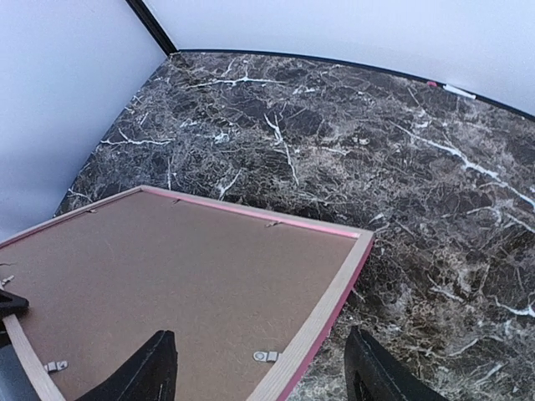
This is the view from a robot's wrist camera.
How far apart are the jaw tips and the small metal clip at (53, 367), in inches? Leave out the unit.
7
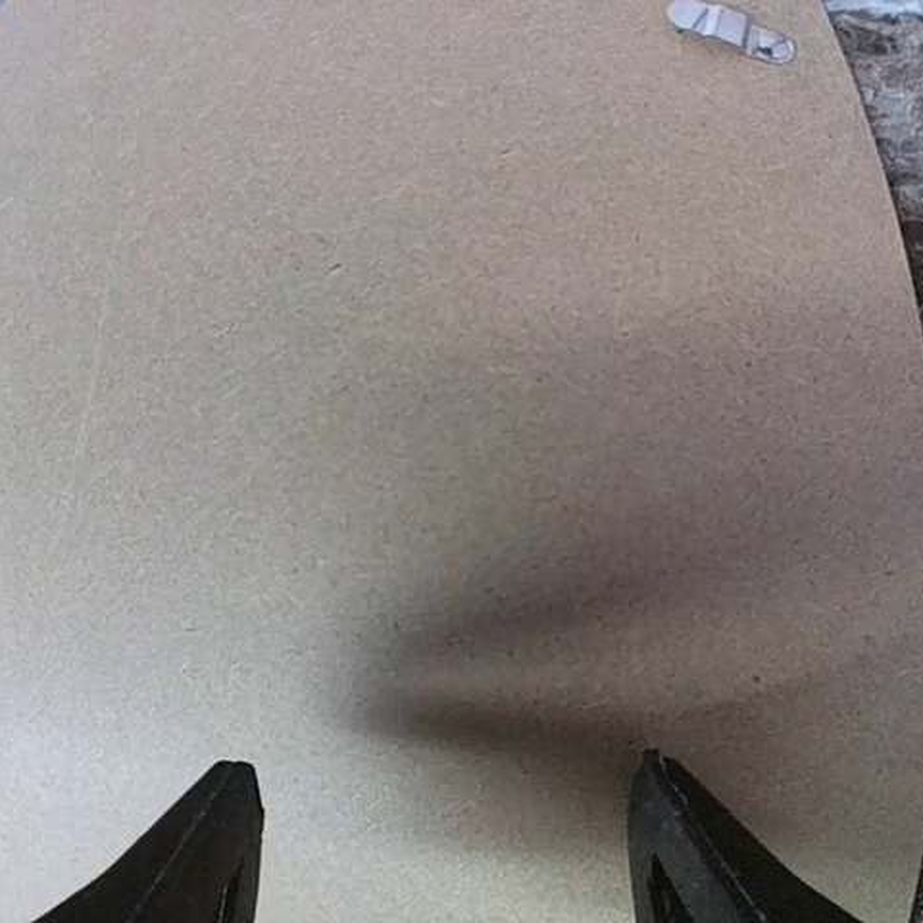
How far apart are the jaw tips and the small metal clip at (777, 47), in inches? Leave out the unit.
6
